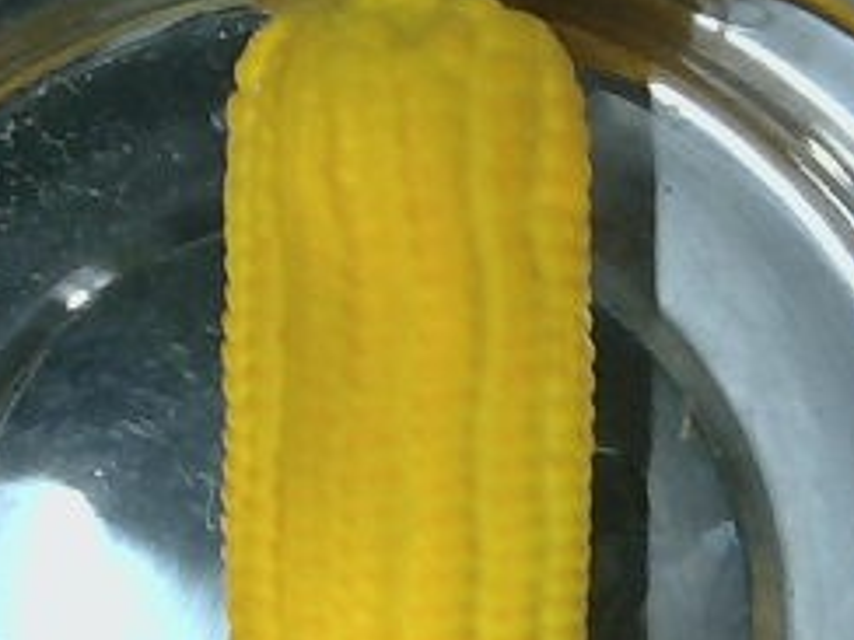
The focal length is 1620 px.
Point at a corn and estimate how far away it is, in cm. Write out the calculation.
Position in the image: (404, 208)
Edges: (225, 465), (589, 465)
Apparent span = 589 - 225 = 364 px
Physical span ~ 4.7 cm
Depth = focal length * physical span / apparent span = 1620 * 4.7 / 364 = 20.9 cm
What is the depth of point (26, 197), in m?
0.25
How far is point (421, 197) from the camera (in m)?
0.20
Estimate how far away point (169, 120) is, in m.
0.25
